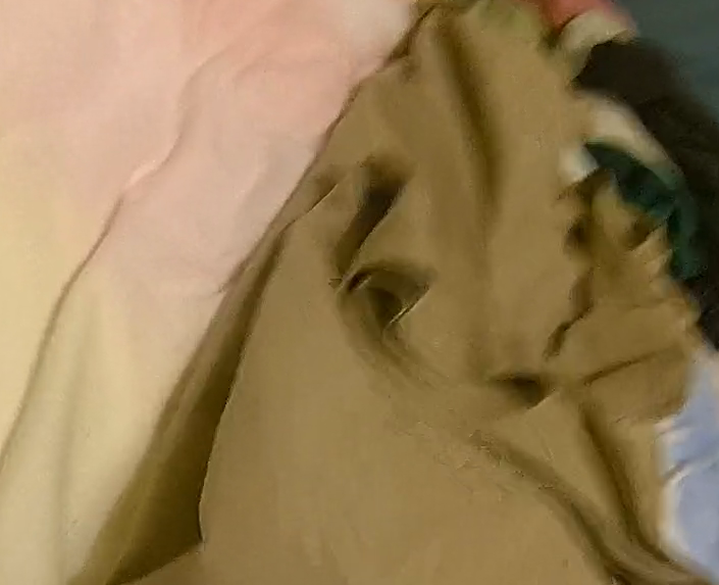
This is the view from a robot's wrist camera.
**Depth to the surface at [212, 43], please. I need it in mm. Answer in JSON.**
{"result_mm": 281}

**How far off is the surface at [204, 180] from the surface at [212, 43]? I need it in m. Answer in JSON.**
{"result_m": 0.07}

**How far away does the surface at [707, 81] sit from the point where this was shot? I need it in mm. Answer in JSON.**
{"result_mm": 1432}

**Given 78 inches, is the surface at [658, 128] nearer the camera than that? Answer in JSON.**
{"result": true}

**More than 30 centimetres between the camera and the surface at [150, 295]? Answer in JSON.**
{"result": false}

